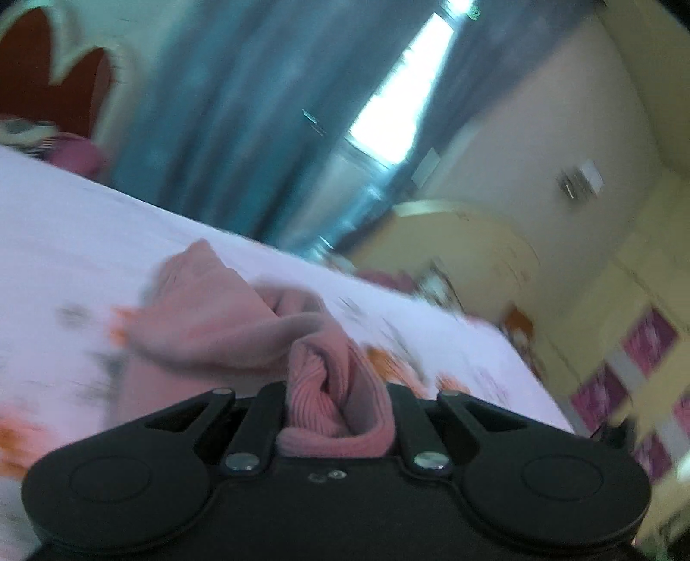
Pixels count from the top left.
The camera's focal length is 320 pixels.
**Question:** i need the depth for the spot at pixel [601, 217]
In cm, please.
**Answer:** 180.0 centimeters

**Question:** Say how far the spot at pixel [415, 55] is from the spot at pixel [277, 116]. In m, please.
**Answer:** 0.669 meters

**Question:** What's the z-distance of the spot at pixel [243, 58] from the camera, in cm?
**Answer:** 95.1 centimeters

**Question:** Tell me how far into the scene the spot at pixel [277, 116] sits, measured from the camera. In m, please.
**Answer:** 1.123 meters

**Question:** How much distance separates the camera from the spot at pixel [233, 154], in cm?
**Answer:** 117.4 centimeters

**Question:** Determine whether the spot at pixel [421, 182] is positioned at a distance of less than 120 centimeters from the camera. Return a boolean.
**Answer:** false

